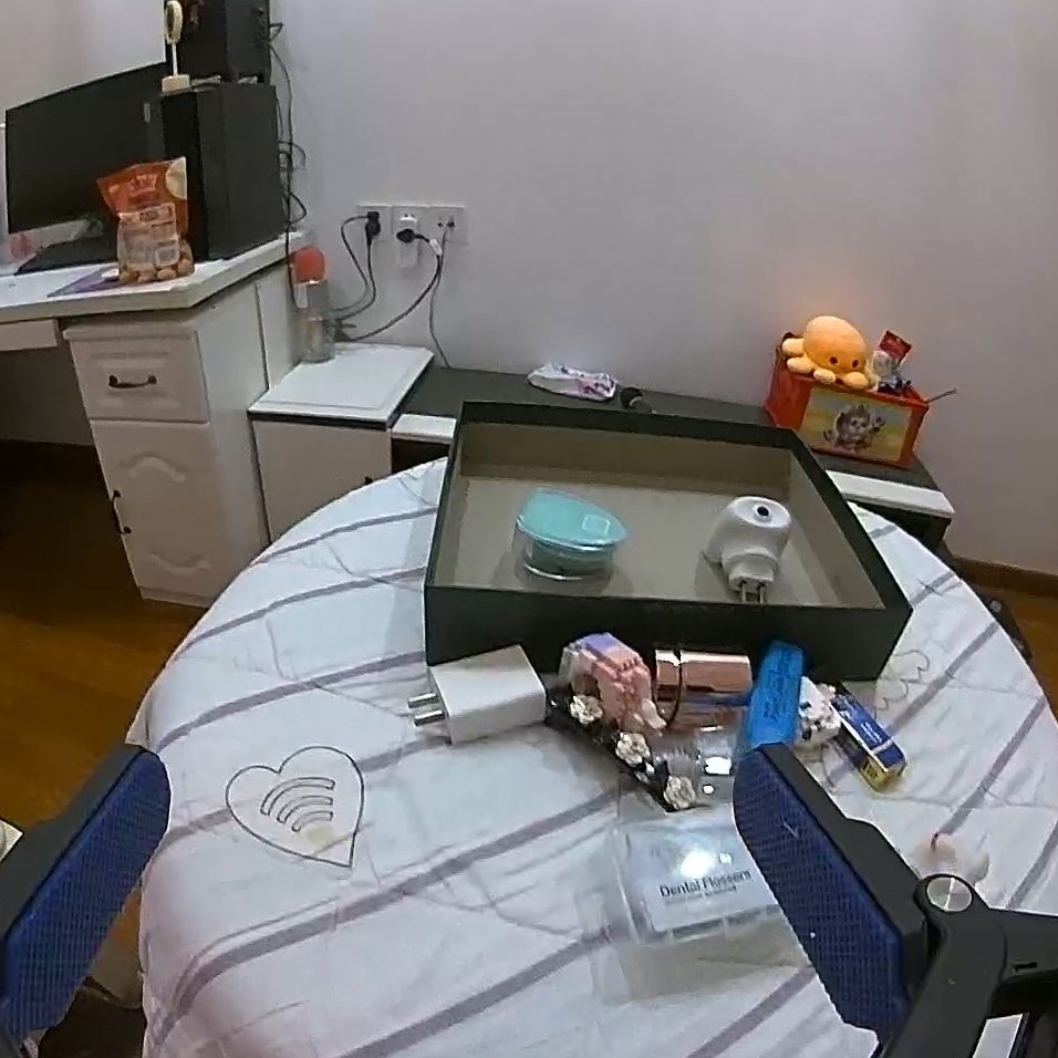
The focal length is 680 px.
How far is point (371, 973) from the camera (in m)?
0.226
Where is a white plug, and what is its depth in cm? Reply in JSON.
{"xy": [749, 545], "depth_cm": 39.8}
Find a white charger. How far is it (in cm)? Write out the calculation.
Position in the image: (486, 696)
Edge pixels: (411, 714), (542, 679)
Size in pixels = √((542 − 411)² + (714 − 679)²) = 136 px
Physical size ≈ 6.9 cm
Distance from the camera = focal length × physical size ÷ size in pixels = 680 × 6.9 ÷ 136 = 34.5 cm
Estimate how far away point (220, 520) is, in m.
1.314
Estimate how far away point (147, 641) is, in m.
1.386
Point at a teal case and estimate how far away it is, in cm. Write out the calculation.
Position in the image: (563, 536)
Edge pixels: (517, 518), (613, 561)
Size in pixels = √((613 − 517)² + (561 − 518)²) = 105 px
Physical size ≈ 6.6 cm
Distance from the camera = focal length × physical size ÷ size in pixels = 680 × 6.6 ÷ 105 = 42.7 cm
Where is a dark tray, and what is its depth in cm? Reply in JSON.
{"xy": [462, 611], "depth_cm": 34.7}
